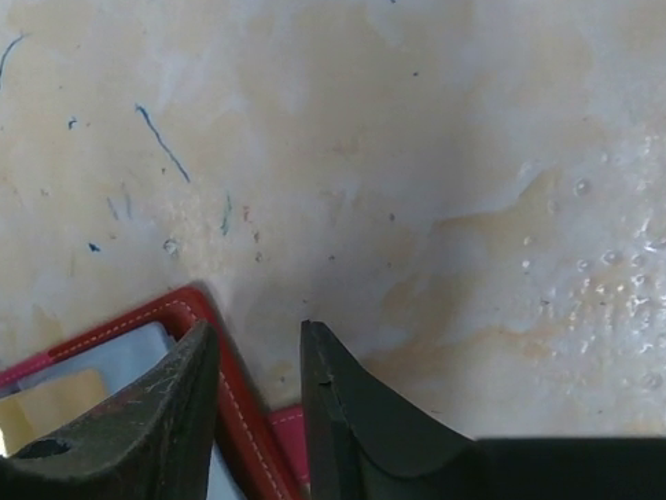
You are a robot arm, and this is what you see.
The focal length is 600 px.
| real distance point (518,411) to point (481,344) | 18 millimetres |
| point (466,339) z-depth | 143 millimetres |
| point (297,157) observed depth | 144 millimetres |
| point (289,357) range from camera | 157 millimetres |
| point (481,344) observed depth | 142 millimetres |
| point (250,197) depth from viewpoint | 150 millimetres |
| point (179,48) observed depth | 146 millimetres |
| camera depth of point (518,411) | 143 millimetres |
